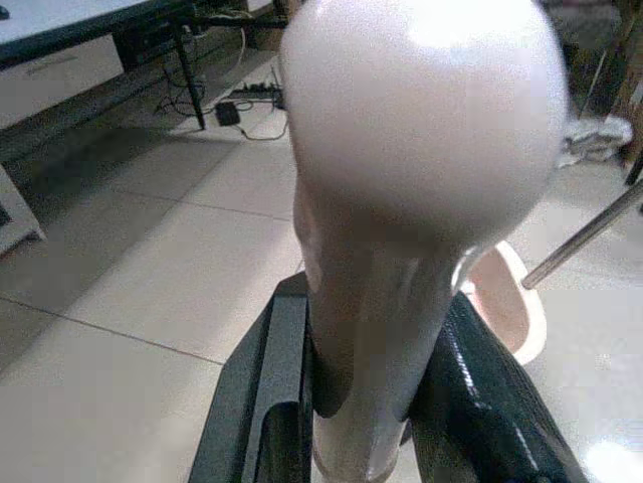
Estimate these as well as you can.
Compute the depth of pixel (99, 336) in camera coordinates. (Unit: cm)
92.0 centimeters
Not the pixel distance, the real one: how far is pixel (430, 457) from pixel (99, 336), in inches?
40.1 inches
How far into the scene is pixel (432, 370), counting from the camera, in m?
0.065 meters
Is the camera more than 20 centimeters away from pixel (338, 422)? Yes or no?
No
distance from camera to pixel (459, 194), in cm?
5.7 centimeters
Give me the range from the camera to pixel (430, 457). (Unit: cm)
6.7 centimeters
